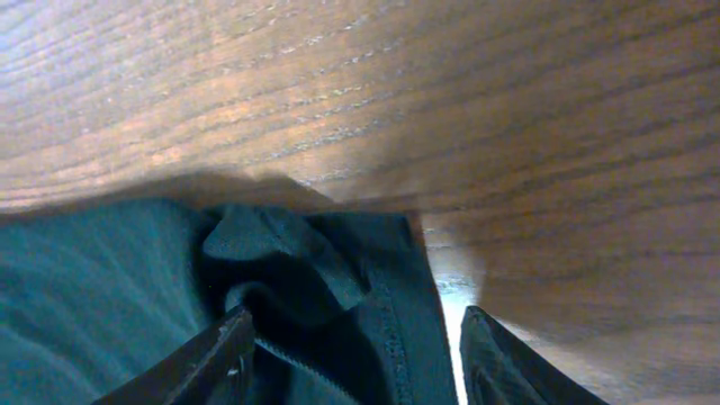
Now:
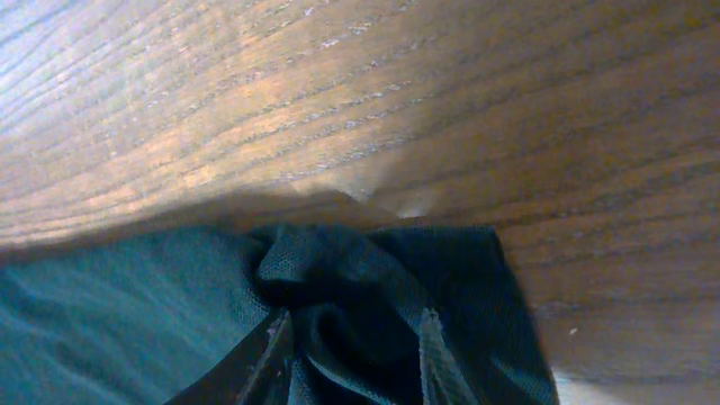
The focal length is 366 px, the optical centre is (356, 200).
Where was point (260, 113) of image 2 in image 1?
[225, 104]
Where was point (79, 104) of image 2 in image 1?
[56, 81]
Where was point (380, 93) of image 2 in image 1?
[326, 96]
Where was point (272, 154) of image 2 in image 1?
[232, 141]
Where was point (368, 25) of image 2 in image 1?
[320, 38]
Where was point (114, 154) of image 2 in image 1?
[86, 131]
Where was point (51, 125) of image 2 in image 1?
[26, 98]
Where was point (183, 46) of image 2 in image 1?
[161, 39]
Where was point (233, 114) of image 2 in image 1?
[200, 103]
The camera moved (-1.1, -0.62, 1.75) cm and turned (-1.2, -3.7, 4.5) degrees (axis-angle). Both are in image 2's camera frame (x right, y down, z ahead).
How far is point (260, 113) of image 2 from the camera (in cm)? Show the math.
Match in image 1: (225, 104)
Lens distortion: small
With the camera's turn undone = (225, 104) rotated by (1.2, 3.7, -4.5) degrees = (243, 107)
Shift in x = 243 − 260 = -17 px
Pixels from centre = 243 − 356 = -113 px
Depth = (focal length × move right − pixels from centre × move ahead) / shift = (366 × (-1.1) − (-113) × 1.75) / (-17) = (-402.6 − (-197.75)) / (-17) = -204.85 / (-17) = 12.0 cm
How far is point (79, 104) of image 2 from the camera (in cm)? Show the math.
Match in image 1: (56, 81)
Lens distortion: small
With the camera's turn undone = (56, 81) rotated by (1.2, 3.7, -4.5) degrees = (84, 101)
Shift in x = 84 − 79 = 5 px, too small to triangulate
Depth ≈ 15.1 cm
